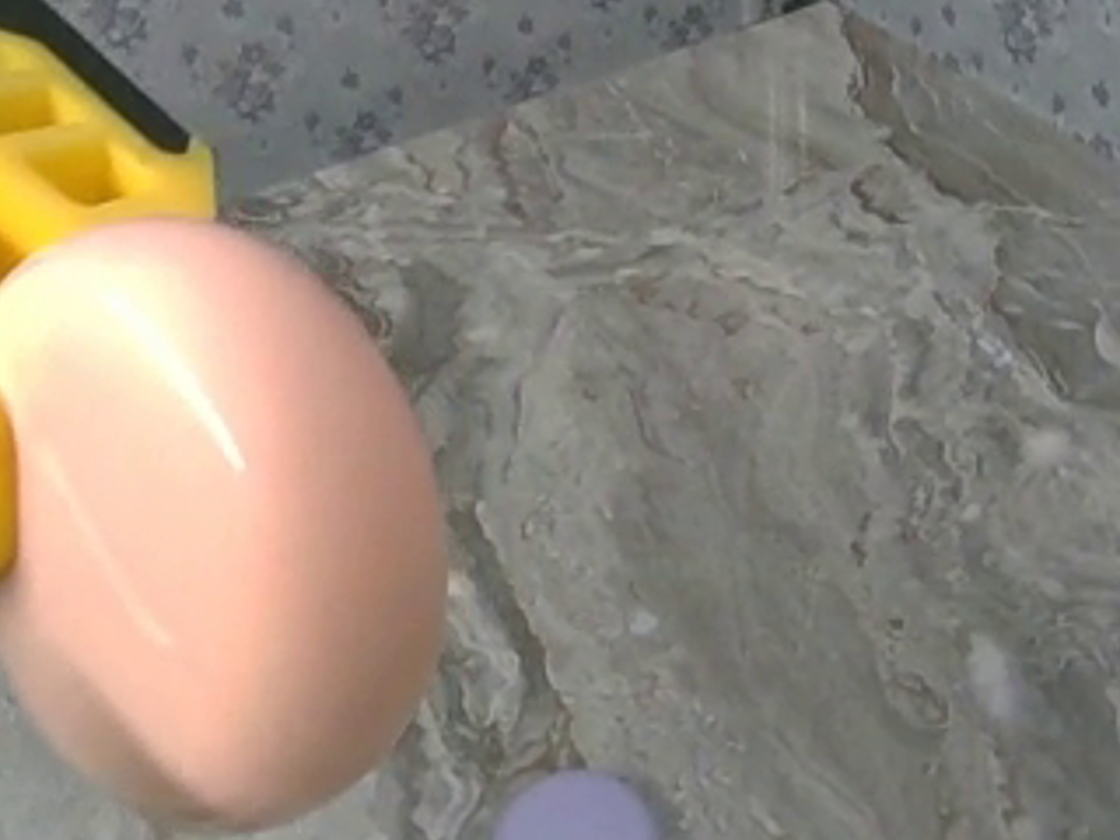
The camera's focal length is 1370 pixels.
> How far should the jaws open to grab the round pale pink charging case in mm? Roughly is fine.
33 millimetres.
